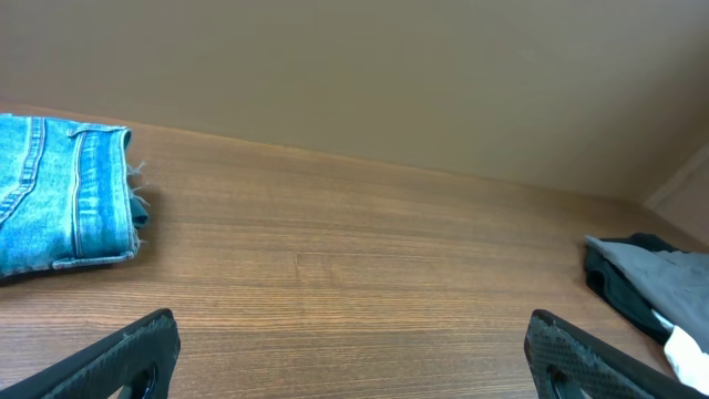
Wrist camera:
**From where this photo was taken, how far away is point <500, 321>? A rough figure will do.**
15 in, roughly.

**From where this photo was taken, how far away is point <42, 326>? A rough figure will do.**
10 in, roughly.

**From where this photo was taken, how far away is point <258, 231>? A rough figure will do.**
16 in, roughly.

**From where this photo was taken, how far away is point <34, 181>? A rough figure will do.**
11 in, roughly.

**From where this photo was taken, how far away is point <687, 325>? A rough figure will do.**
17 in, roughly.

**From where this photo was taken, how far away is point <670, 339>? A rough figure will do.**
16 in, roughly.

